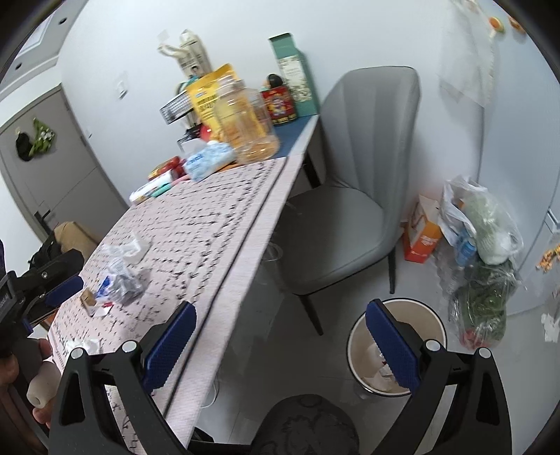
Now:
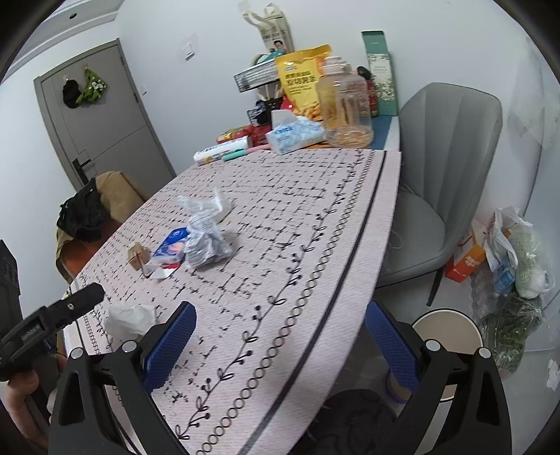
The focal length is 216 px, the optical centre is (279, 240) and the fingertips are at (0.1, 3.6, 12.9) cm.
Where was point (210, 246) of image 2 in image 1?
[123, 285]
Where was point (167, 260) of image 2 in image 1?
[104, 300]
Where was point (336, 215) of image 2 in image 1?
[222, 238]
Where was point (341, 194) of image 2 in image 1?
[231, 215]
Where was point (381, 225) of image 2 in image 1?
[258, 240]
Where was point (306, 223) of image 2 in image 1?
[197, 250]
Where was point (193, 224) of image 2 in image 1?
[110, 269]
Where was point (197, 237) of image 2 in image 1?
[112, 279]
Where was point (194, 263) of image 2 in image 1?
[116, 300]
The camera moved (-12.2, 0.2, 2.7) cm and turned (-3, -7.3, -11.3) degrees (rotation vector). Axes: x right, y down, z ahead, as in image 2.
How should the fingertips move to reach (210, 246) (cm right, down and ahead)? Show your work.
Match in image 1: (123, 285)
Lens distortion: too large to triangulate
Depth by eye ≈ 25.9 cm
Right of the camera ≈ -8.6 cm
Down from the camera ≈ 0.8 cm
Offset = (right, down, depth) - fingertips = (-8.6, 0.8, 25.9) - (0.1, 3.6, 12.9) = (-8.7, -2.8, 13.0) cm
Would closing now pinch that exact spot? no
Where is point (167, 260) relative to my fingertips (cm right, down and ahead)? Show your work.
Match in image 1: (104, 300)
Lens distortion: too large to triangulate
Depth by eye ≈ 30.4 cm
Right of the camera ≈ -17.7 cm
Down from the camera ≈ 3.1 cm
Offset = (right, down, depth) - fingertips = (-17.7, 3.1, 30.4) - (0.1, 3.6, 12.9) = (-17.8, -0.5, 17.5) cm
Would closing now pinch that exact spot? no
